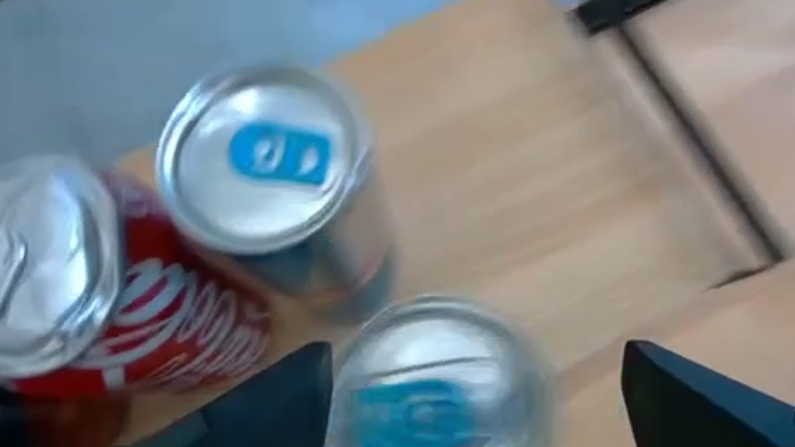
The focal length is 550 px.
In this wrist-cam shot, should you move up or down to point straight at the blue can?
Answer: Down.
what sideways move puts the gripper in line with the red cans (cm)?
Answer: Left 9.7 cm.
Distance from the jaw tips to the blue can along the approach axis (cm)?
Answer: 0.8 cm.
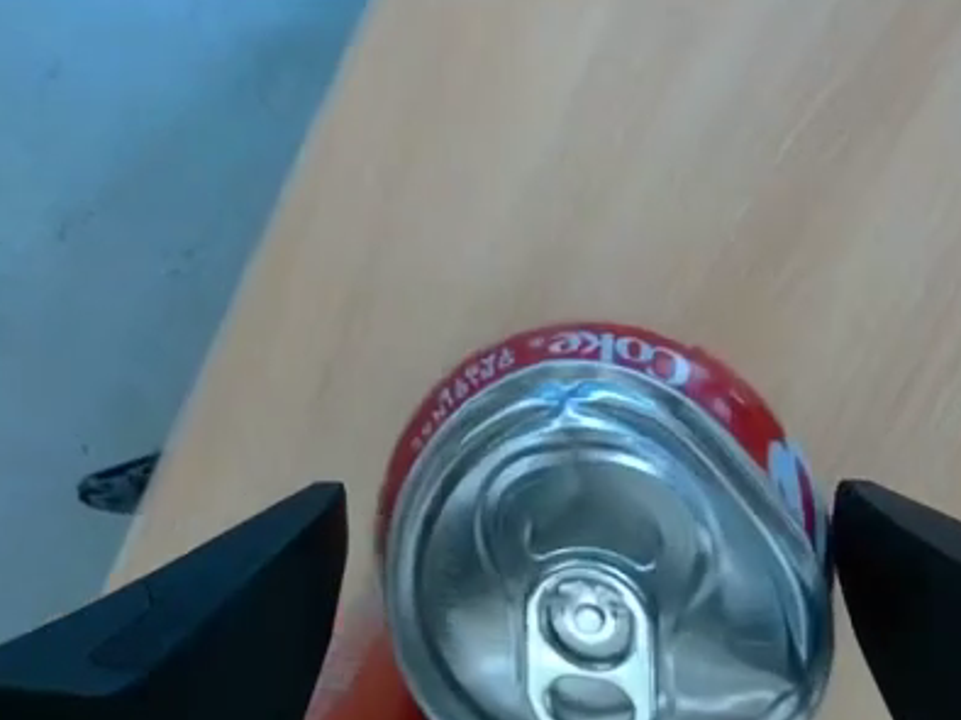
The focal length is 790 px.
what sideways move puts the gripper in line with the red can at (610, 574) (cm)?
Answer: Right 0.3 cm.
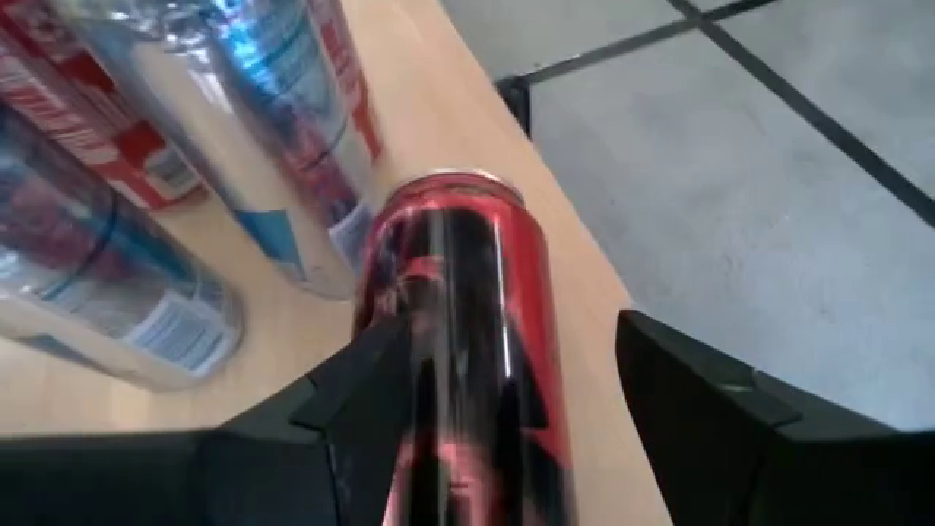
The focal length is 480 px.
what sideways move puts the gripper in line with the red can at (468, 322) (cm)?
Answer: Left 1.1 cm.
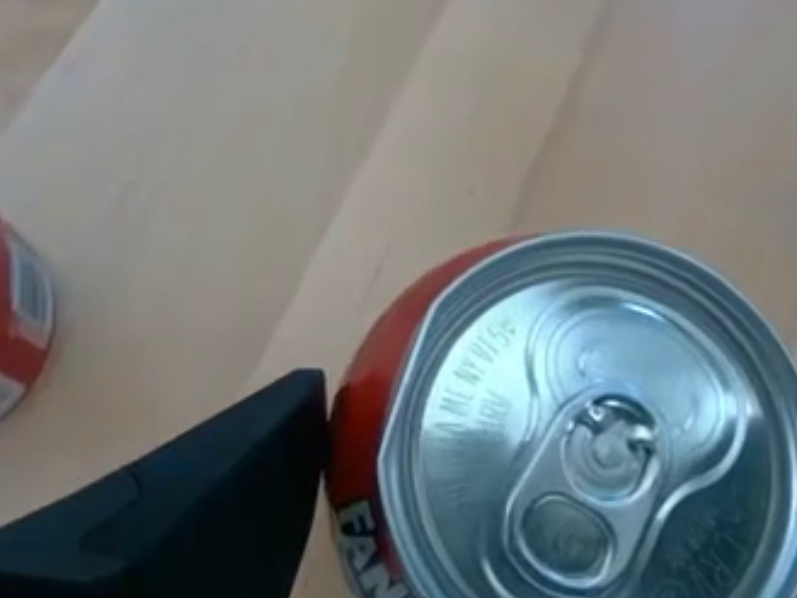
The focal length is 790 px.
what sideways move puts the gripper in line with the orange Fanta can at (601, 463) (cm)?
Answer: Right 0.5 cm.
